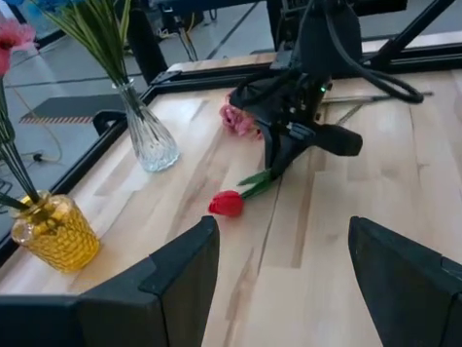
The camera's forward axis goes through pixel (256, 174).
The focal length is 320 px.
Express the red flower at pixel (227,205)'s location in a fingertip-centered frame whose axes match the camera (x right, y down, z forward). Units: cm.
[-4.7, 1.9, 28.7]
hey, could you tell me where the yellow vase is compared to the gripper's fingertips? i'd like x, y, z in cm, with the camera's axes being x right, y down, z forward.
[-24.1, 4.4, 24.3]
